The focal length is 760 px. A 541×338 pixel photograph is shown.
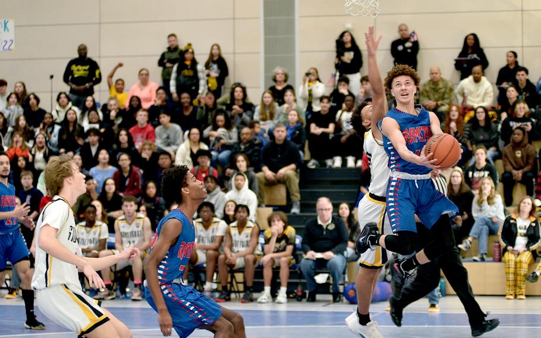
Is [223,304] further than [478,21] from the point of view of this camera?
No

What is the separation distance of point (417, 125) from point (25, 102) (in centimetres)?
1236

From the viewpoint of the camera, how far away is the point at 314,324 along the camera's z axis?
8211mm

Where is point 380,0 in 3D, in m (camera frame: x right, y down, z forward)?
(2.44, -3.71, 16.72)

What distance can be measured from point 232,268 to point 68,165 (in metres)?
6.39

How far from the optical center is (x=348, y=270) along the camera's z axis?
1159 centimetres

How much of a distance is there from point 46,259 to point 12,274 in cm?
726

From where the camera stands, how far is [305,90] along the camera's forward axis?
1523 centimetres

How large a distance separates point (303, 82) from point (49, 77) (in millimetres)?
6825

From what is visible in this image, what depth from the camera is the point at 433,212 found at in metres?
6.08

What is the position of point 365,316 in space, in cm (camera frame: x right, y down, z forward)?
(81, 126, 645)

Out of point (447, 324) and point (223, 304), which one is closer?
point (447, 324)

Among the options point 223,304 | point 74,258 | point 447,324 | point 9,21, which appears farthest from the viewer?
point 9,21

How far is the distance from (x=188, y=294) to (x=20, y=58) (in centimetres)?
1497

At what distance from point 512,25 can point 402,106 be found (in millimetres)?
11444

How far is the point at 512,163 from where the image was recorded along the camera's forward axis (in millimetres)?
12961

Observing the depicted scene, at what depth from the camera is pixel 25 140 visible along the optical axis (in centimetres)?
1494

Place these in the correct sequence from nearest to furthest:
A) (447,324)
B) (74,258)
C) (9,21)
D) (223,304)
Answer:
1. (74,258)
2. (447,324)
3. (223,304)
4. (9,21)

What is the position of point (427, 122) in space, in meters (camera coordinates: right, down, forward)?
(1.25, -0.37, 6.02)

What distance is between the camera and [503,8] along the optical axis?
645 inches

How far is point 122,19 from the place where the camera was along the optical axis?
18.1m

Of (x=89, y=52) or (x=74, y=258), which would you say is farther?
(x=89, y=52)

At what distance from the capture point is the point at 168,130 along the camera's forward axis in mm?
14453
